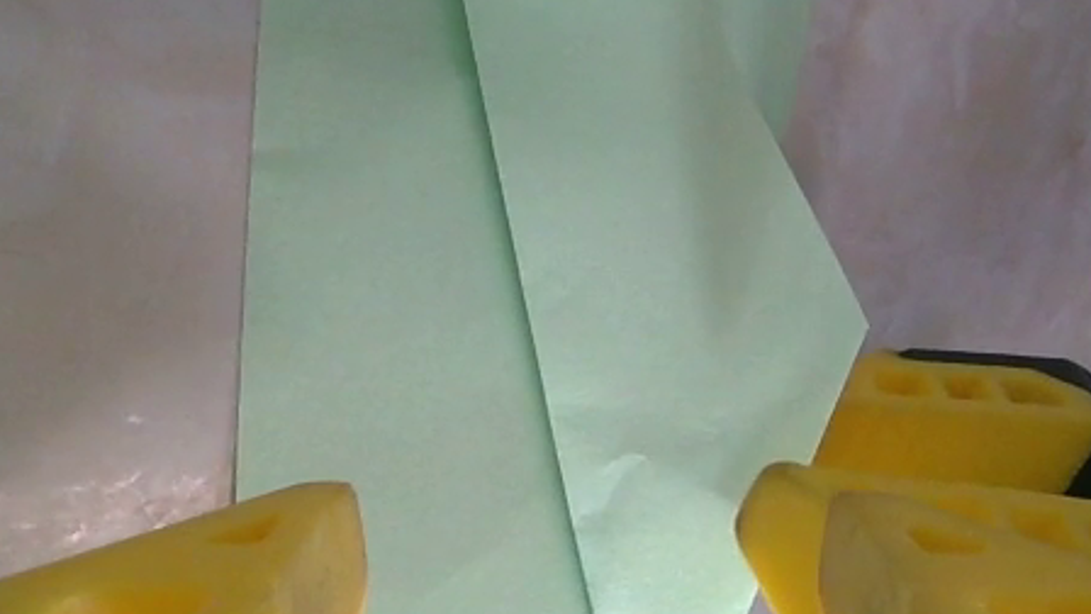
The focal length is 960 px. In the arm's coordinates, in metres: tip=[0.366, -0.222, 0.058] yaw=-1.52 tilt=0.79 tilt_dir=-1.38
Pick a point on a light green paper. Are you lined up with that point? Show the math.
Light green paper: at (690, 305)
Going straight down, the gripper lands at: (358, 373)
Gap right in the image ≈ 0.050 m
Gap up in the image ≈ -0.004 m
Image right, in the arm's axes = (cos(yaw), sin(yaw)) = (cos(-1.52), sin(-1.52)) = (0.051, -0.999)
Image up, in the arm's axes = (-sin(yaw), cos(yaw)) = (0.999, 0.051)
Move = gap right · image right + gap up · image up = 0.050 · (0.051, -0.999) + (-0.004) · (0.999, 0.051) = (-0.001, -0.050) m
Goal = tip + move = (0.366, -0.222) + (-0.001, -0.050) = (0.365, -0.272) m
Length of the move = √((-0.001)² + (-0.050)²) = 0.050 m
Lined up (within 0.02 m)? 0.050 ≥ 0.02, so no
